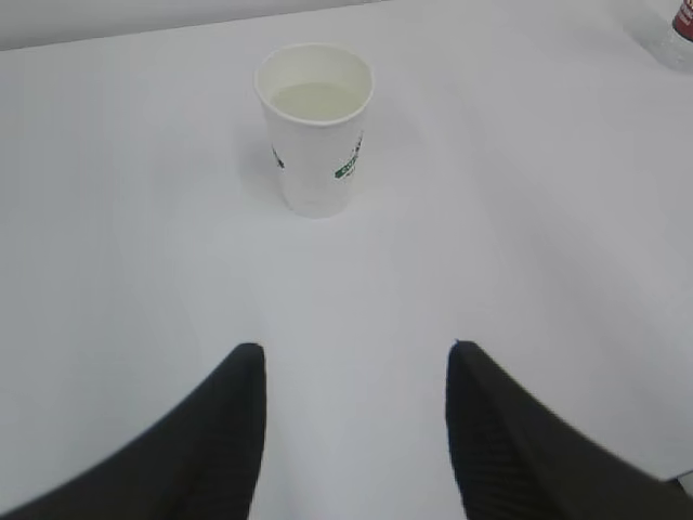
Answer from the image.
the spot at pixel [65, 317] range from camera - 33.8 cm
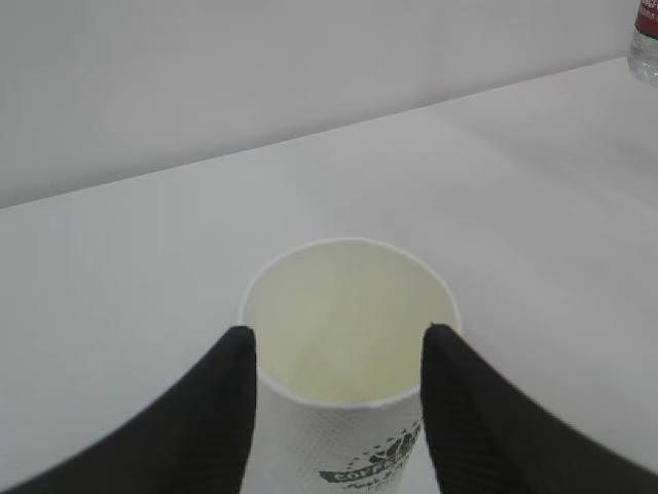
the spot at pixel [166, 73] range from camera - 47.8 cm
